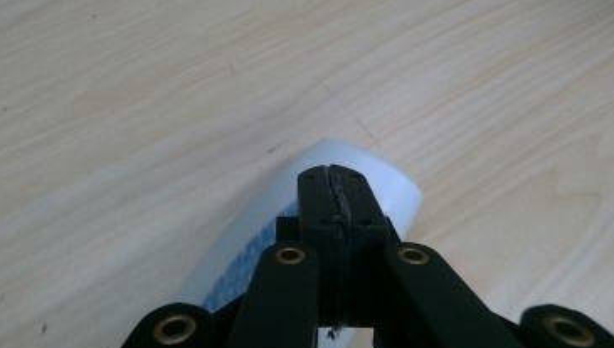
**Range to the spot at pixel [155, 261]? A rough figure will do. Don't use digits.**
fifteen centimetres

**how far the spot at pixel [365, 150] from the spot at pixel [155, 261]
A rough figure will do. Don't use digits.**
eleven centimetres

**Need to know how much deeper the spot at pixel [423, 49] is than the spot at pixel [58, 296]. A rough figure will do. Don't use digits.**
seven centimetres

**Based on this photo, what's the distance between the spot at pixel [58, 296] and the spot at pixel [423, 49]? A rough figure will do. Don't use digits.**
twenty-two centimetres

